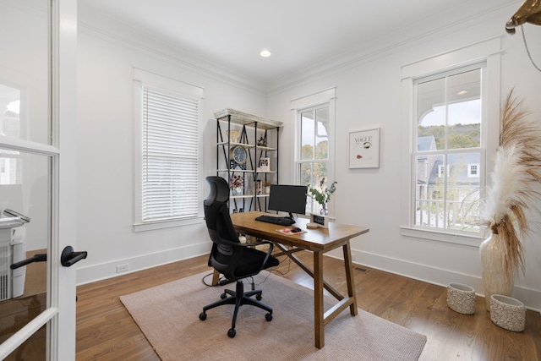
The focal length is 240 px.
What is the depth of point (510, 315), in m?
1.896
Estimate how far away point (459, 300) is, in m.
2.131
